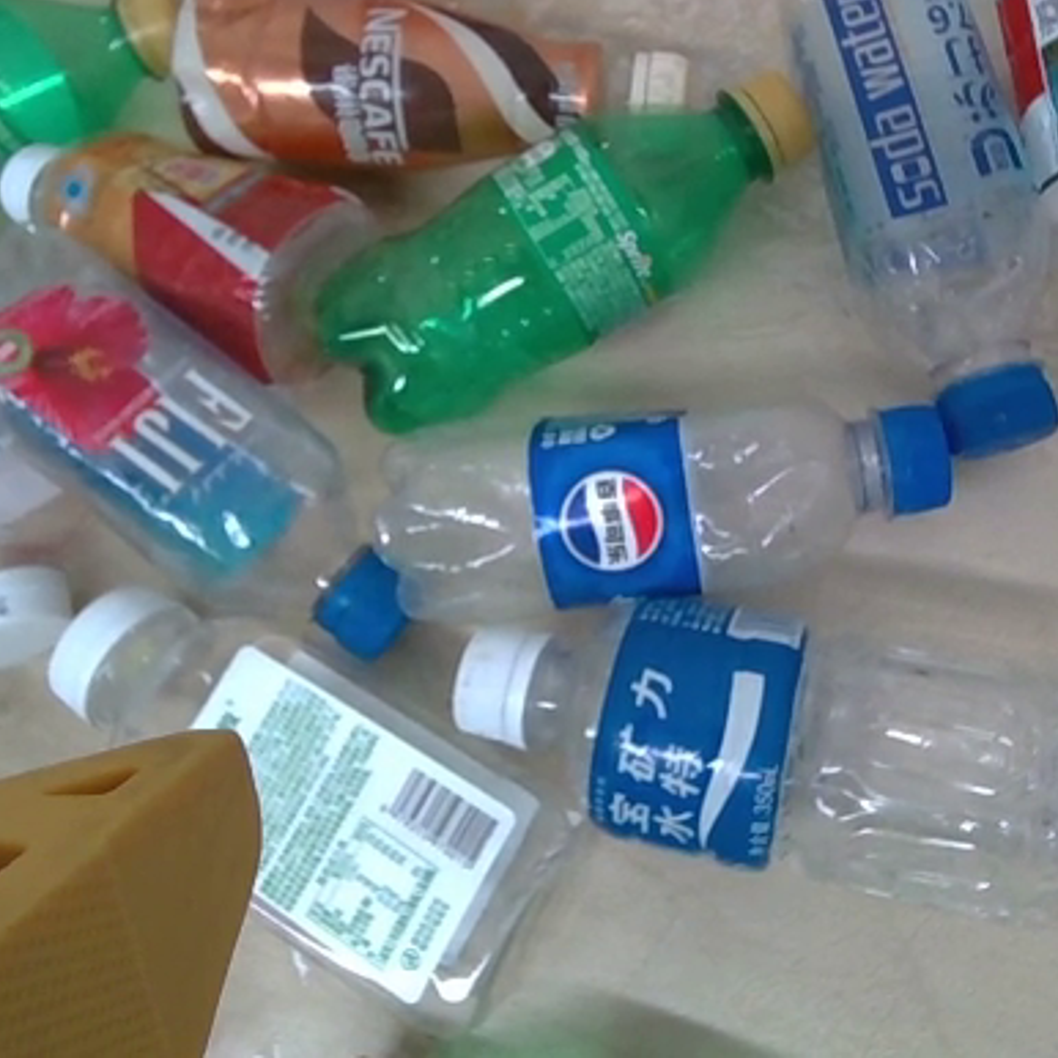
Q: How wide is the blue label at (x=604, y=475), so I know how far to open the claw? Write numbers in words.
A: Forty millimetres.
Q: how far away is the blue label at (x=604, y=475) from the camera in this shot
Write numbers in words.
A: Two hundred eighty-four millimetres.
